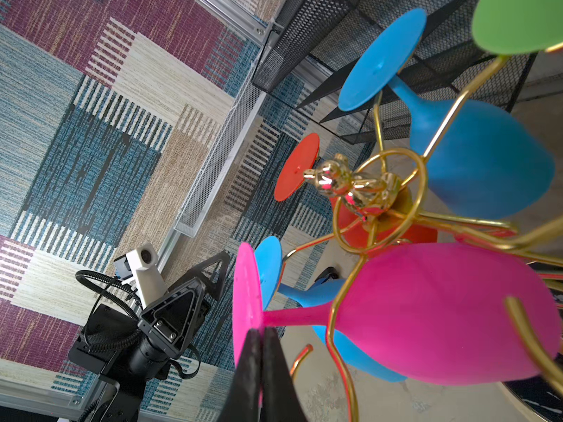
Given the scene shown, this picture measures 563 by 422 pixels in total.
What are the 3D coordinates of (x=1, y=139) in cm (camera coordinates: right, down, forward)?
(-61.5, -14.8, 46.5)

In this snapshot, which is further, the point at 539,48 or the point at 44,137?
the point at 44,137

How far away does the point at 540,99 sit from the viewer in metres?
0.39

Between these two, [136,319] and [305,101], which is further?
[305,101]

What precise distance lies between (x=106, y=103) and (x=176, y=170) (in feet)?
0.69

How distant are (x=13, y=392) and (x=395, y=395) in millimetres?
858

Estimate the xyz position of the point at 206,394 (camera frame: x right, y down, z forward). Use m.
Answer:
(-0.235, 0.527, 0.718)

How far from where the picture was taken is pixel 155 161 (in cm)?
57.7

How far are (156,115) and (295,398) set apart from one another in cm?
64.9

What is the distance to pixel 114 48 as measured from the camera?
0.51m

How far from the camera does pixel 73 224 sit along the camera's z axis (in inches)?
21.07

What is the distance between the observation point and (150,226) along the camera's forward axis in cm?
59.6

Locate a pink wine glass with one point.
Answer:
(438, 314)

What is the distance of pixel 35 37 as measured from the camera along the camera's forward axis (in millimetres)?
461

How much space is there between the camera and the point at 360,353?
0.781ft

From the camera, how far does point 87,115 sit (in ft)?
1.68

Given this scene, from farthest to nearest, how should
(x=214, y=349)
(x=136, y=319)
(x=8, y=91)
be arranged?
1. (x=214, y=349)
2. (x=8, y=91)
3. (x=136, y=319)

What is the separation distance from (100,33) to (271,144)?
463 millimetres
